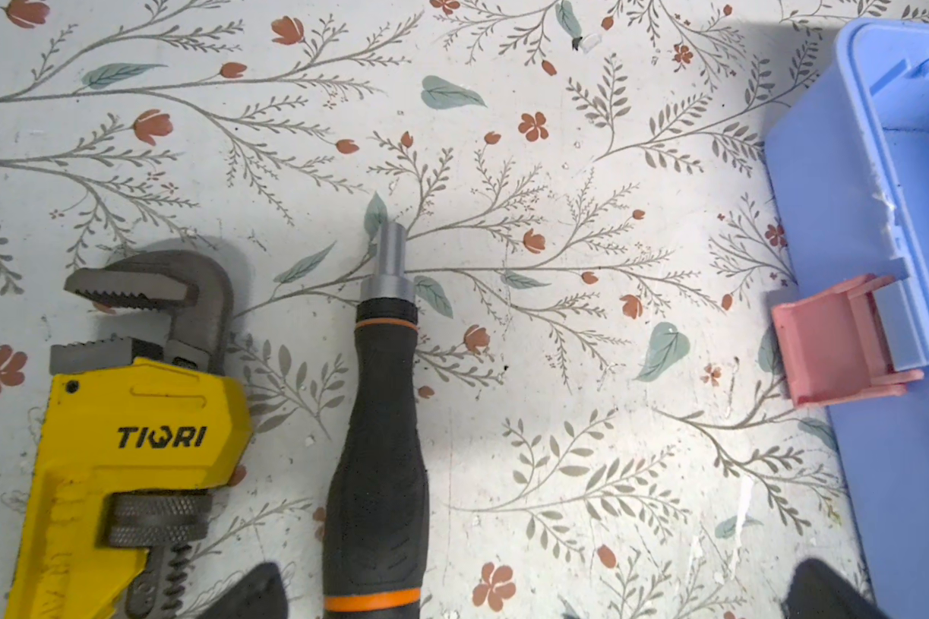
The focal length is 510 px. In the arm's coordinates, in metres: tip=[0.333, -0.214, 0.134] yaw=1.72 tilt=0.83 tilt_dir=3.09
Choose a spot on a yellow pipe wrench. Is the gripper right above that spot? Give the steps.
Yellow pipe wrench: pixel (123, 465)
Where the gripper would land: (469, 540)
Offset right in the image ≈ -0.117 m
Offset up in the image ≈ 0.027 m
Image right, in the arm's axes = (cos(yaw), sin(yaw)) = (cos(1.72), sin(1.72)) = (-0.149, 0.989)
Image up, in the arm's axes = (-sin(yaw), cos(yaw)) = (-0.989, -0.149)
Move = offset right × image right + offset up × image up = -0.117 × (-0.149, 0.989) + 0.027 × (-0.989, -0.149) = (-0.009, -0.120) m
Target = tip + move = (0.333, -0.214) + (-0.009, -0.120) = (0.324, -0.334) m
Length of the move = √((-0.009)² + (-0.120)²) = 0.120 m
Lined up (within 0.02 m)? 0.120 ≥ 0.02, so no
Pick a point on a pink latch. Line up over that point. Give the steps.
Pink latch: pixel (833, 339)
Where the gripper would land: (469, 540)
Offset right in the image ≈ 0.160 m
Offset up in the image ≈ 0.077 m
Image right, in the arm's axes = (cos(yaw), sin(yaw)) = (cos(1.72), sin(1.72)) = (-0.149, 0.989)
Image up, in the arm's axes = (-sin(yaw), cos(yaw)) = (-0.989, -0.149)
Move = offset right × image right + offset up × image up = 0.160 × (-0.149, 0.989) + 0.077 × (-0.989, -0.149) = (-0.100, 0.147) m
Target = tip + move = (0.333, -0.214) + (-0.100, 0.147) = (0.233, -0.067) m
Length of the move = √((-0.100)² + 0.147²) = 0.178 m
Lined up to begin with (within 0.02 m)? 0.178 ≥ 0.02, so no
